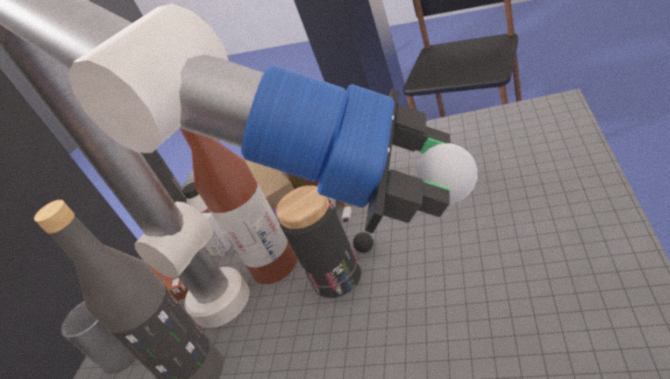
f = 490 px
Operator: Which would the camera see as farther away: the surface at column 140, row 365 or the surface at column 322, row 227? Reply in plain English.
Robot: My answer is the surface at column 140, row 365.
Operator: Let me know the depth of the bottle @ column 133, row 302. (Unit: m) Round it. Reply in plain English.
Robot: Roughly 0.52 metres.
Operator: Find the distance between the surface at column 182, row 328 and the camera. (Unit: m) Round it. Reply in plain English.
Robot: 0.58 metres from the camera.
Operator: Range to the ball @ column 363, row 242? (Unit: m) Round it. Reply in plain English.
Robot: 0.70 metres, roughly.
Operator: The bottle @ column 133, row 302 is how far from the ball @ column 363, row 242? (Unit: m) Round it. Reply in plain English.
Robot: That's roughly 0.32 metres.
